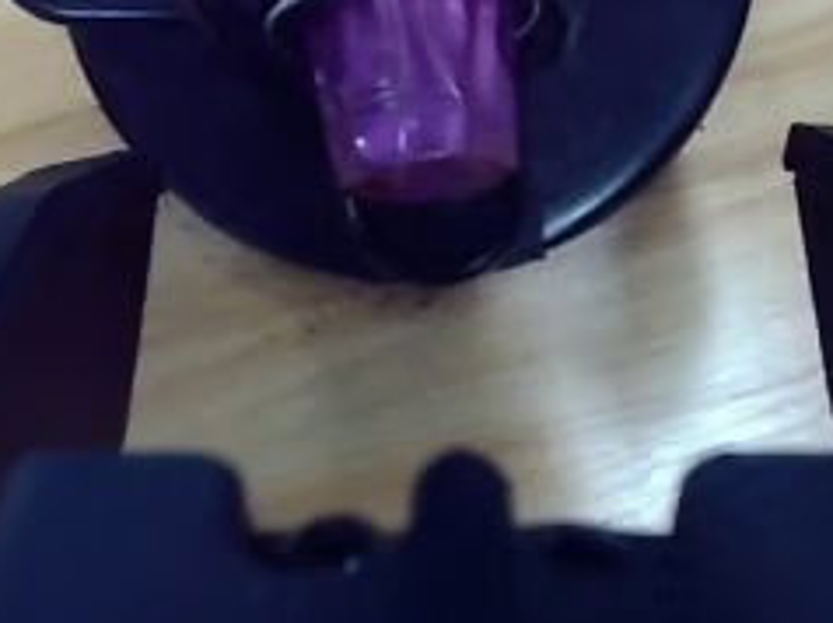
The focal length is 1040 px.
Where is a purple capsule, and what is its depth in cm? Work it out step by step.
Position in the image: (414, 85)
Edge pixels: (313, 80), (512, 80)
Size in pixels = 512 - 313 = 199 px
Real size ≈ 2.6 cm
Depth = focal length × real size / size in pixels = 1040 × 2.6 / 199 = 13.6 cm
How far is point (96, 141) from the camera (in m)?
0.171
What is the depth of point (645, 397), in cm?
16.6
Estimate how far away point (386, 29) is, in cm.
12.9
